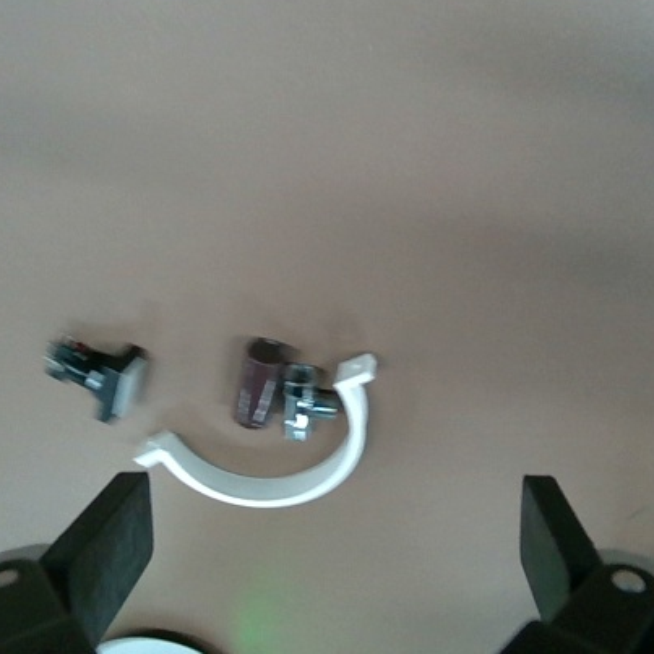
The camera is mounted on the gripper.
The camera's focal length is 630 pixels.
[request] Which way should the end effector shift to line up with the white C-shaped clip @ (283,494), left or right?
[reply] Left.
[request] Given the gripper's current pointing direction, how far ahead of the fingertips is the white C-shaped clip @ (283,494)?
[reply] 0.326 meters.
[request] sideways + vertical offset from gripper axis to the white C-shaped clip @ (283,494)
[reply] Left 0.064 meters; down 0.145 meters.
